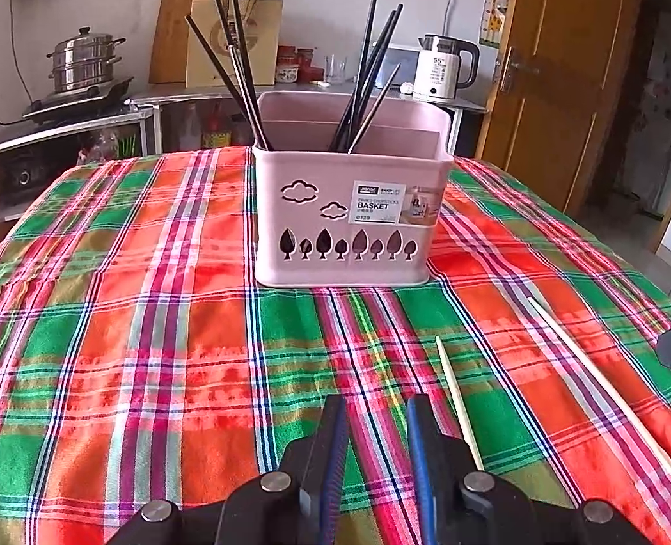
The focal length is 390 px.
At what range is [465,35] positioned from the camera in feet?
4.938

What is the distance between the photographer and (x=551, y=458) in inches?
7.40

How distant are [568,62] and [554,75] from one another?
0.339 ft

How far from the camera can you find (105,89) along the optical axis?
0.993 metres

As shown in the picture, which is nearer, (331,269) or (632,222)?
(331,269)

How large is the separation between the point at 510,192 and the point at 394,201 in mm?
361

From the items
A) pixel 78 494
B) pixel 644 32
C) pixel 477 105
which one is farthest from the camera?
pixel 644 32

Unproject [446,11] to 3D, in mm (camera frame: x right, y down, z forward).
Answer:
(453, -1186, 1428)

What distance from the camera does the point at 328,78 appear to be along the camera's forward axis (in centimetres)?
140.6

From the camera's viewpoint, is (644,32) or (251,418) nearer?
(251,418)

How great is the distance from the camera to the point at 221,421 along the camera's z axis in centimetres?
20.2

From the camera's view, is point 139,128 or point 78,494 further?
point 139,128

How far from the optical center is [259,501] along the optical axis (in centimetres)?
6.9

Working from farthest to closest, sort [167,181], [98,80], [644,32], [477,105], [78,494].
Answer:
[644,32] > [477,105] > [98,80] > [167,181] > [78,494]

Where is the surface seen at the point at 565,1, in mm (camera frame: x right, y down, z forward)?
(844, -1095, 1065)

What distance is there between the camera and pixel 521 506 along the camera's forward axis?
0.203ft

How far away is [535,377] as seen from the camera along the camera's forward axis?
0.243 m

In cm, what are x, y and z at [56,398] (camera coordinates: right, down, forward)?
(-18.3, 7.5, 19.7)

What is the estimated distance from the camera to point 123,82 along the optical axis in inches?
44.53

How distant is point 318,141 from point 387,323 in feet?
0.492

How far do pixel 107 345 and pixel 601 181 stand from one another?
3518 millimetres

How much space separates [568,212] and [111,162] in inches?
77.88

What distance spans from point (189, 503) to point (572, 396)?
0.822 ft
